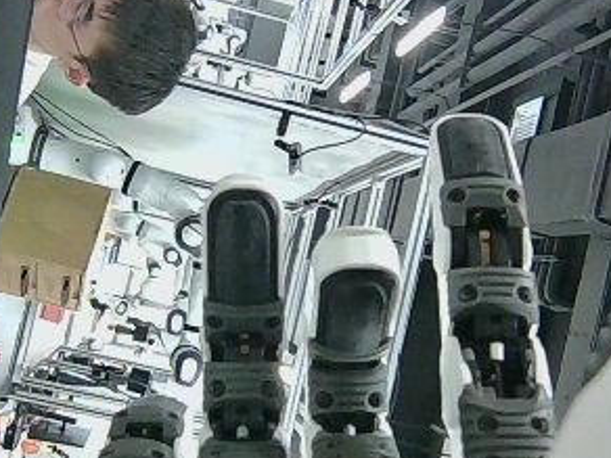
**Question:** Compute the depth of the surface at (482, 231) in camera coordinates. (in m) Return JSON.
**Answer:** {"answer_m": 0.204}

**Question:** Note to self: check how much farther the surface at (480, 316) is from the camera than the surface at (601, 408). (in m) Return JSON.
**Answer:** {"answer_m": 0.098}

**Question:** hey which is further back, the surface at (270, 254) or the surface at (160, 15)
Return JSON.
**Answer:** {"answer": "surface at (160, 15)"}

**Question:** distance camera the surface at (459, 143)
(in m) Return JSON.
**Answer:** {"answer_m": 0.213}

